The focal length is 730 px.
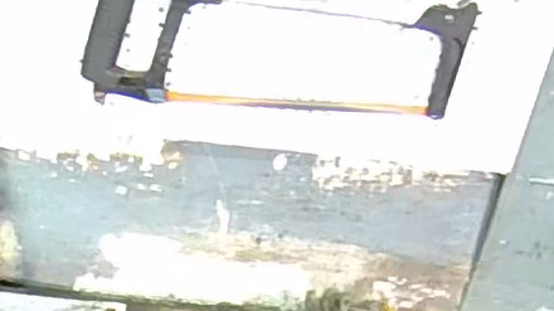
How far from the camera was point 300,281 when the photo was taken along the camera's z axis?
98.8 centimetres

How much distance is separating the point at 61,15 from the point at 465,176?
1.689ft

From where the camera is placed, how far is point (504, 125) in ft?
2.83

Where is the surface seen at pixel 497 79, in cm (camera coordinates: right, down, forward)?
(24.0, -8.1, 83.7)

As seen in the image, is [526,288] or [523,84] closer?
[523,84]

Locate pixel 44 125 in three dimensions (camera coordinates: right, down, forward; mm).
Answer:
(-284, -37, 876)

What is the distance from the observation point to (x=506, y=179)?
2.985 feet

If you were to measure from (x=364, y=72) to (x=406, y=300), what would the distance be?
1.127ft

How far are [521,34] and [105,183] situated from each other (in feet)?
1.68

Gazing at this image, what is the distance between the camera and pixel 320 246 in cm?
96.7

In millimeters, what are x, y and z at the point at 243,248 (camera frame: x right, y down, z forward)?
(-45, 124, 957)

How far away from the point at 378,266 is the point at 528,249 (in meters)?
0.19

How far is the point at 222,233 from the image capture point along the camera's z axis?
0.95 metres

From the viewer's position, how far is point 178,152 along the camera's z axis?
902mm

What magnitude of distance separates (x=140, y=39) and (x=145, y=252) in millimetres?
313

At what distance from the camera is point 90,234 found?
94.7cm

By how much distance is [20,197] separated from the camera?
919 mm

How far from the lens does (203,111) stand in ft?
2.88

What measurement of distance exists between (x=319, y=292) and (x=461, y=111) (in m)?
0.31

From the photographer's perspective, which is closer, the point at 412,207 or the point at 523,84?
the point at 523,84
